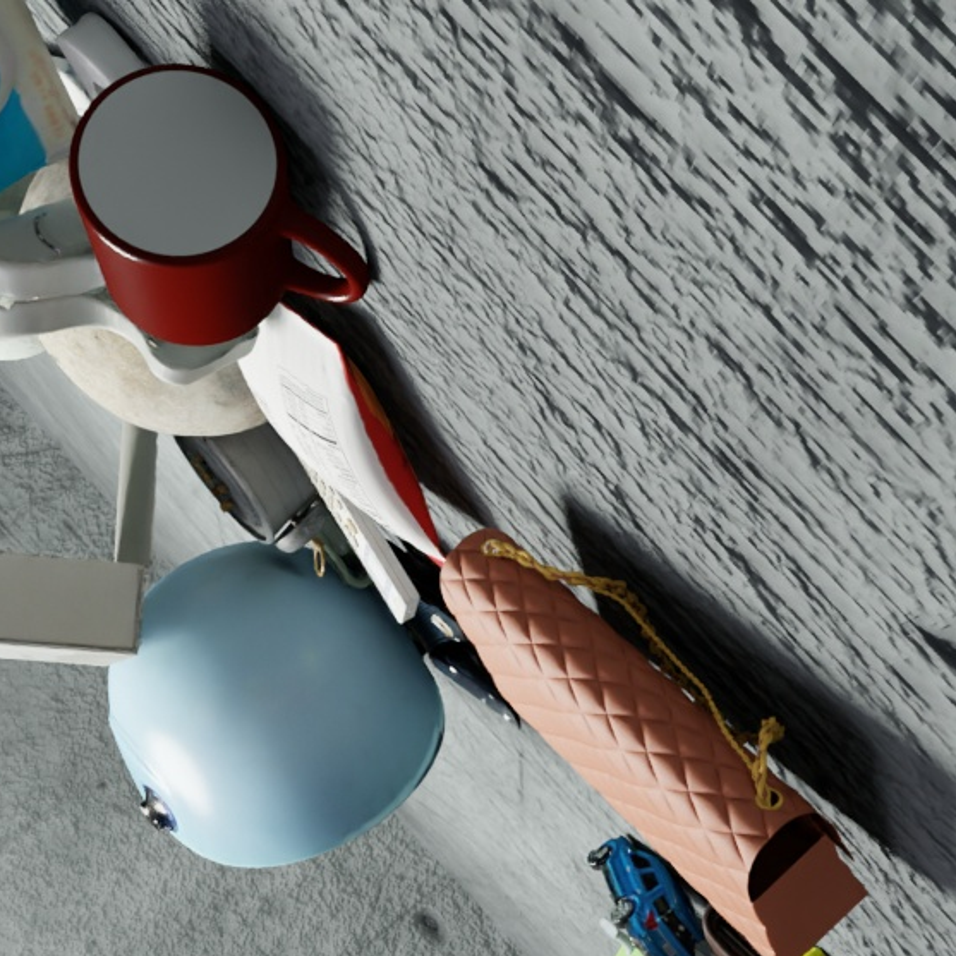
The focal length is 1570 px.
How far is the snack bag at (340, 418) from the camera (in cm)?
71.8
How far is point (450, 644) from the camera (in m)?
0.878
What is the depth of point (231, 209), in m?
0.531
